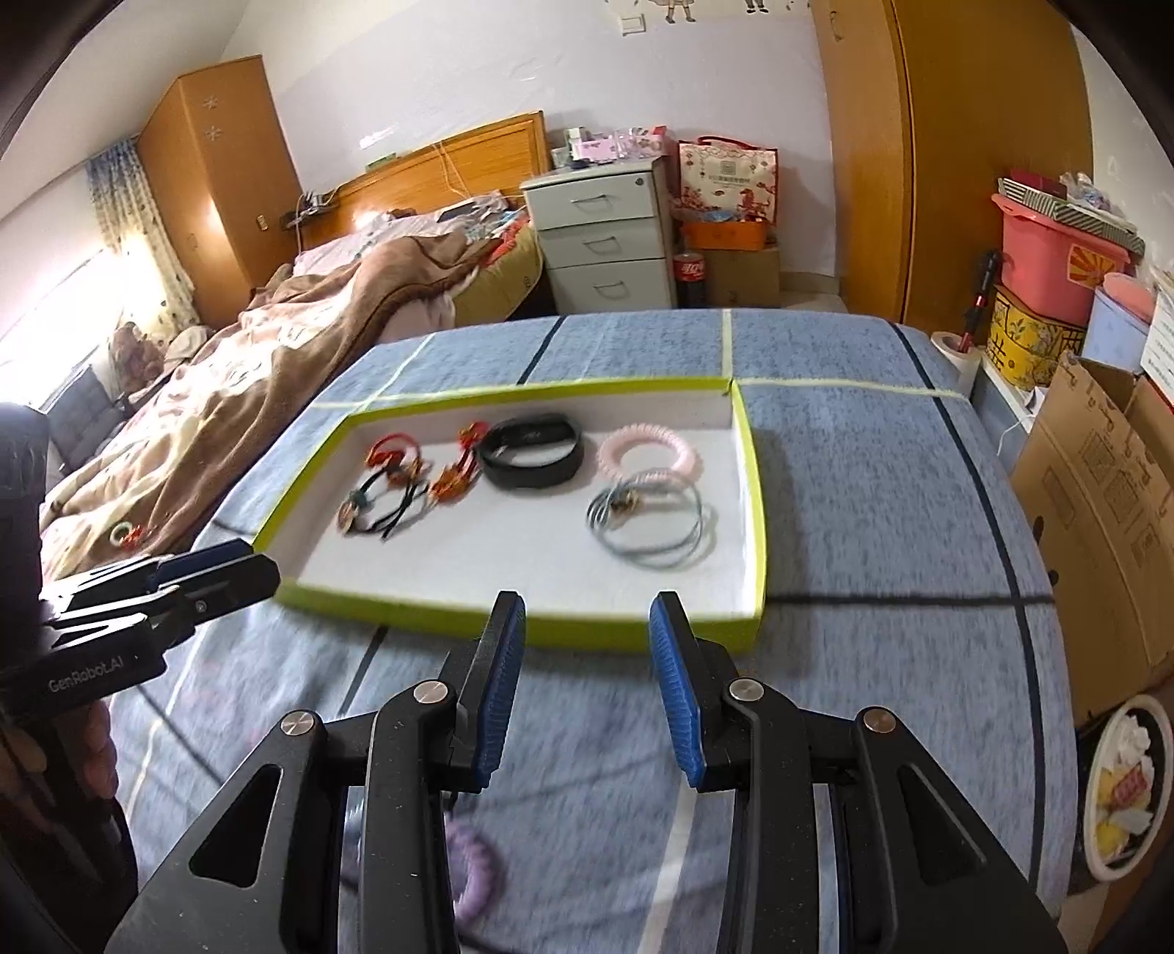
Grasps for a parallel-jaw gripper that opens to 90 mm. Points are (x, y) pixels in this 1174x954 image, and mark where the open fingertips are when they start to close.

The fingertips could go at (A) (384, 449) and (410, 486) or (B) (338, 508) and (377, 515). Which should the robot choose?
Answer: B

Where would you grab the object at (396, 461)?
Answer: [[332, 509], [383, 514]]

